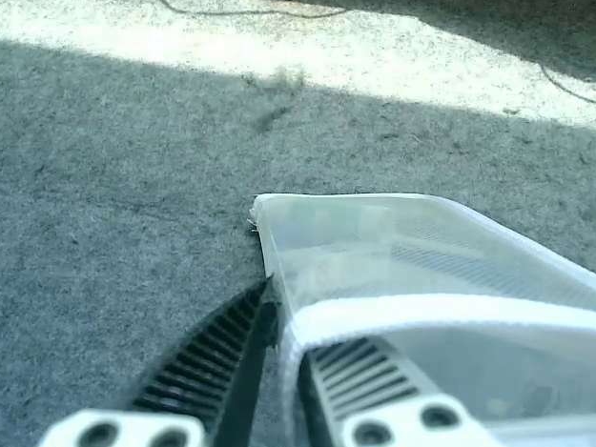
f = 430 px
1. What's the camera depth reading for point 418,377? Use a full sentence.
The estimated depth of point 418,377 from the camera is 8.8 centimetres.
2. Please compute the straight-line distance between point 89,325 and point 206,194. Tell me briefly.
Straight-line distance, point 89,325 to point 206,194: 11.7 centimetres.
3. Could you tell me how far apart point 25,171 and point 418,377 really are? Use a full sentence.
From point 25,171 to point 418,377 it is 33.5 centimetres.
4. From where this photo was taken, how far away is point 89,325? Use a full sentence.
Point 89,325 lies at roughly 28.8 centimetres from the camera.
